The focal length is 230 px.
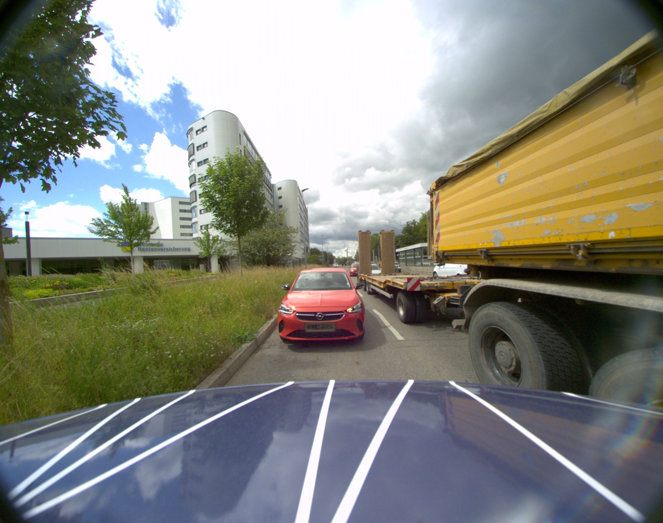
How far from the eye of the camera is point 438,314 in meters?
4.76

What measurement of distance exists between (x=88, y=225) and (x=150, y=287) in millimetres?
12746

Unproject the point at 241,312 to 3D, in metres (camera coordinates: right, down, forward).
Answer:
(-2.10, 1.11, 5.32)

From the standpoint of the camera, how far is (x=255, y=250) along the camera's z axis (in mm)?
19296

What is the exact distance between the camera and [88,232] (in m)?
14.6

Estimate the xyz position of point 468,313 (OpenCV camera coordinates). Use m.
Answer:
(1.62, 0.59, 2.79)

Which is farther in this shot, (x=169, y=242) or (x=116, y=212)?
(x=169, y=242)

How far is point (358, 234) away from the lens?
1431 cm

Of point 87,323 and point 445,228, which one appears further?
point 87,323

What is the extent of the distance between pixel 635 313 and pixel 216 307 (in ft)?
21.5

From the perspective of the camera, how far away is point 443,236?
3201 mm

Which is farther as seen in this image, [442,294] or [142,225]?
[142,225]

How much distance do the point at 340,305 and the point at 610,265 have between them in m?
3.54

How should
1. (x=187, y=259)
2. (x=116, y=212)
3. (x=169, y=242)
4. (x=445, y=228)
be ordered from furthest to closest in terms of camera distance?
(x=187, y=259), (x=169, y=242), (x=116, y=212), (x=445, y=228)

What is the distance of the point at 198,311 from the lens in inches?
228

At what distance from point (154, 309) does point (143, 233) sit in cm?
1486

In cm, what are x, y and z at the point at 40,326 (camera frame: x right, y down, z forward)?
(-600, 128, 477)

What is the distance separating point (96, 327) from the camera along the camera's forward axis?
4.70 metres

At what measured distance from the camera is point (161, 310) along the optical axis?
539cm

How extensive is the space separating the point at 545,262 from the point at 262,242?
23.1 m

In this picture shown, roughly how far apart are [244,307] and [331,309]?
332 centimetres

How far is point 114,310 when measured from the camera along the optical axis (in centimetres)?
524

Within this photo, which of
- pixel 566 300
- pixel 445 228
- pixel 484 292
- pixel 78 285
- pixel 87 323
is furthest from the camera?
pixel 78 285
